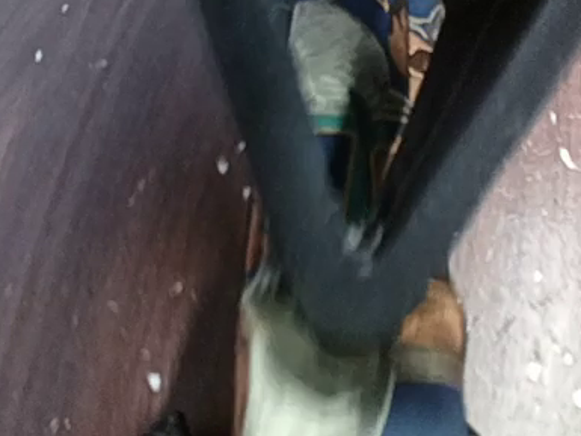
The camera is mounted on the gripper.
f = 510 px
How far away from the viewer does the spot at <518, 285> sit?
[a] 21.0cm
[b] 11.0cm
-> [b] 11.0cm
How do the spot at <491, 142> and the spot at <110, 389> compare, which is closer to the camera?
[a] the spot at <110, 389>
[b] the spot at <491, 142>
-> [b] the spot at <491, 142>
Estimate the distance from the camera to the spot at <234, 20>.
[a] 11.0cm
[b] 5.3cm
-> [b] 5.3cm
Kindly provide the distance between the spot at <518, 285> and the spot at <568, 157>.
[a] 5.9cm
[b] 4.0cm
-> [b] 4.0cm
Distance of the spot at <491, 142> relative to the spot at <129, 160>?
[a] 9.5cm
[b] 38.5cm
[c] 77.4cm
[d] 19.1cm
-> [a] 9.5cm
